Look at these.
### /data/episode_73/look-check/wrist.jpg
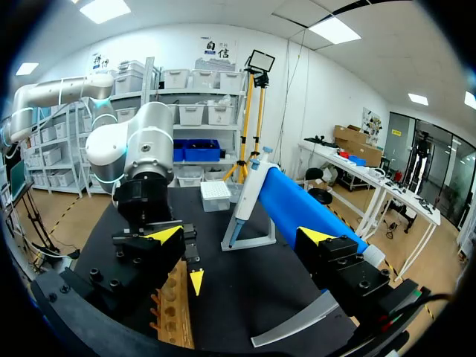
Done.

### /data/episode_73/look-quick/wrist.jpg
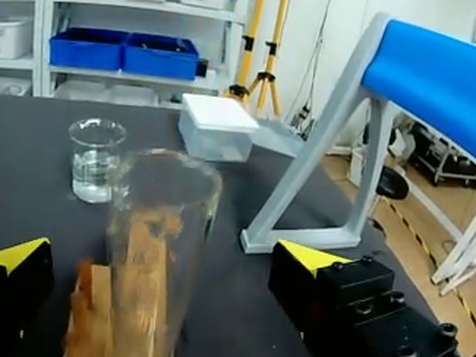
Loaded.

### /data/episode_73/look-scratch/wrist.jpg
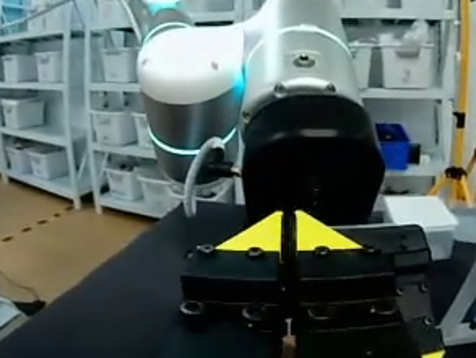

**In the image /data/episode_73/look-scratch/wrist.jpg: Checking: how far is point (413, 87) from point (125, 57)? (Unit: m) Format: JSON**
{"result_m": 1.78}

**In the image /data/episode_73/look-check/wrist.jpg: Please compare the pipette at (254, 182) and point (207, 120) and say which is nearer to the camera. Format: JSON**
{"result": "pipette at (254, 182)"}

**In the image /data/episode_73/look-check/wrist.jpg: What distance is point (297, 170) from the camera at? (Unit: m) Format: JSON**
{"result_m": 2.79}

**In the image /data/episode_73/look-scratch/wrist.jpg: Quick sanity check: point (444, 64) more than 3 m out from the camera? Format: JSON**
{"result": false}

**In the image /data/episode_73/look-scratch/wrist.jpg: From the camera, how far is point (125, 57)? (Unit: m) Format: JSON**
{"result_m": 2.10}

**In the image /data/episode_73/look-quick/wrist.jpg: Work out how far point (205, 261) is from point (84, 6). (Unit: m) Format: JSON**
{"result_m": 2.15}

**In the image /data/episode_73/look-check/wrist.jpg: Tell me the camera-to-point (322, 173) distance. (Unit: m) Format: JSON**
{"result_m": 1.75}

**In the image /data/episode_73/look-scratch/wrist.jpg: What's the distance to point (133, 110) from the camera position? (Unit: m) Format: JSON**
{"result_m": 2.67}

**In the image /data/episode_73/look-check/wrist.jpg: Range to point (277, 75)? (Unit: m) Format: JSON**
{"result_m": 2.14}

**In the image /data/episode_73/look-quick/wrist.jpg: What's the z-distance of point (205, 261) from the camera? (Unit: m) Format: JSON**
{"result_m": 0.31}

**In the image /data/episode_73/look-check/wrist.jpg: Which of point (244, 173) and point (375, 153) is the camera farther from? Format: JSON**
{"result": "point (375, 153)"}

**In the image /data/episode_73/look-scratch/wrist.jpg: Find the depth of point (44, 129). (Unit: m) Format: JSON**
{"result_m": 2.77}

